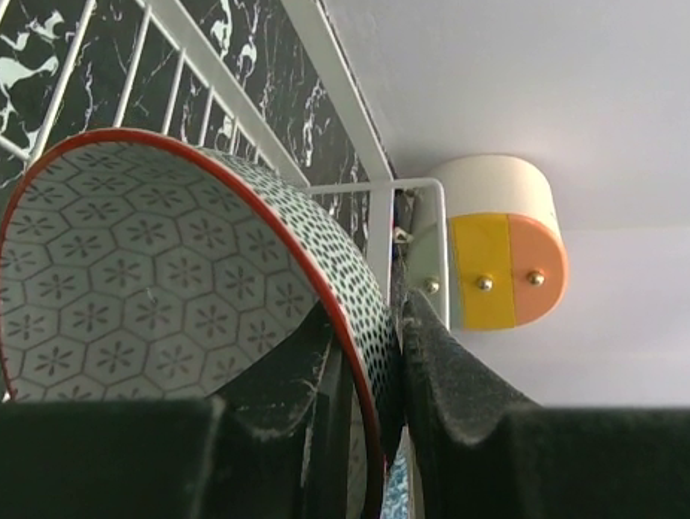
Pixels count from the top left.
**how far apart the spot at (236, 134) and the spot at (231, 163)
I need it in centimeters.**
29.2 centimeters

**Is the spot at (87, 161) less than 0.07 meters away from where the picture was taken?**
no

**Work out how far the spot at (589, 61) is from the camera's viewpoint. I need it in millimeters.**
692 millimeters

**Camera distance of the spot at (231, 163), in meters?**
0.122 meters

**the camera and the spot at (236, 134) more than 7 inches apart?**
yes

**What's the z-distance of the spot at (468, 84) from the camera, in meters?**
0.743 meters

